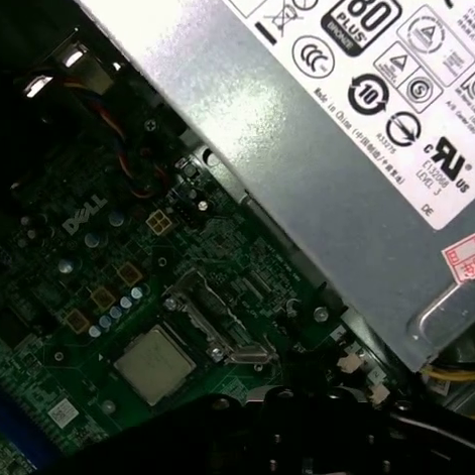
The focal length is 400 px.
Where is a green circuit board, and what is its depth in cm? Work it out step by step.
Pixel: (37, 331)
Edges: (20, 405), (239, 207)
Apparent size = sqrt((239 - 20)^2 + (405 - 207)^2) = 295 px
Actual size: about 15.8 cm
Depth = focal length * actual size / apparent size = 400 * 15.8 / 295 = 21.4 cm
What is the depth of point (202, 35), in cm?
6.7
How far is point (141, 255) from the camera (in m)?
0.209
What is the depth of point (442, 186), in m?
0.067
